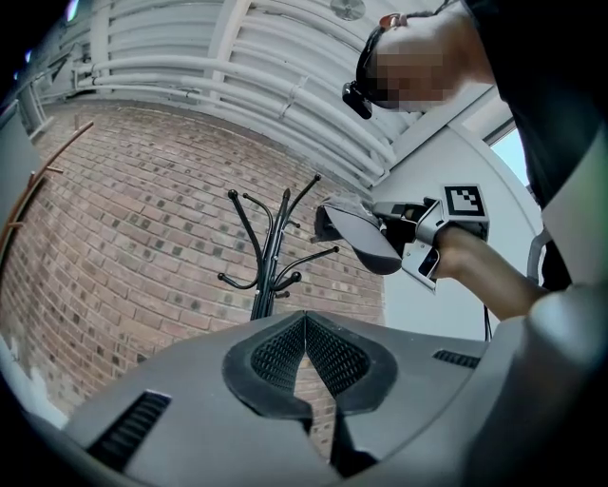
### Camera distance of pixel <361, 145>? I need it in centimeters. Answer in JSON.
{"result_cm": 128.9}

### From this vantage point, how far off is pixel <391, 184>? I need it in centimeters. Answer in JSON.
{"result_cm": 131.6}

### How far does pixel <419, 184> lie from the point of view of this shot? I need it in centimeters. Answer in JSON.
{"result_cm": 103.9}

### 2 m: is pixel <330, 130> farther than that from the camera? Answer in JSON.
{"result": false}

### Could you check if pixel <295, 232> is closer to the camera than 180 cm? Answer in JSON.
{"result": true}

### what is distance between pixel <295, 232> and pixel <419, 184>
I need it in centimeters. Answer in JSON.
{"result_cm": 121.0}

